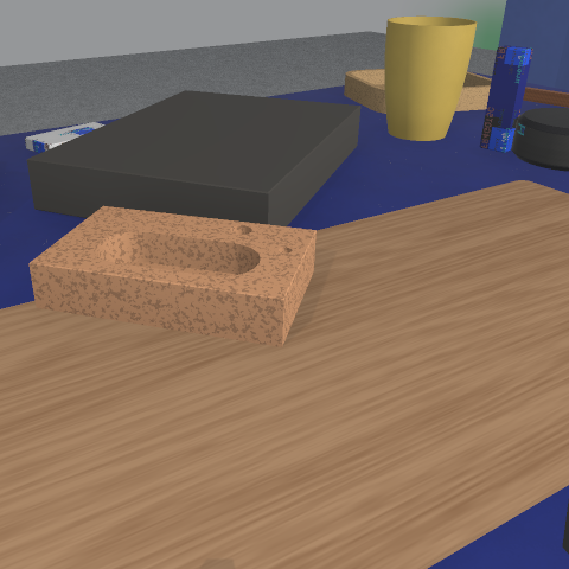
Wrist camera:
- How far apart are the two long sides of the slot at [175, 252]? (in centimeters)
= 3.9
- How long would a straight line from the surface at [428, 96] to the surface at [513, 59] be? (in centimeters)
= 7.5
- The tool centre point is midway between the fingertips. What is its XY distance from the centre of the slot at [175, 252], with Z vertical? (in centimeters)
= 22.9
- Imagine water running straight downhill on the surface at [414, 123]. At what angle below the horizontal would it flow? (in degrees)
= 79
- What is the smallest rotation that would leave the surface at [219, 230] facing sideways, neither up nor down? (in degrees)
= 90
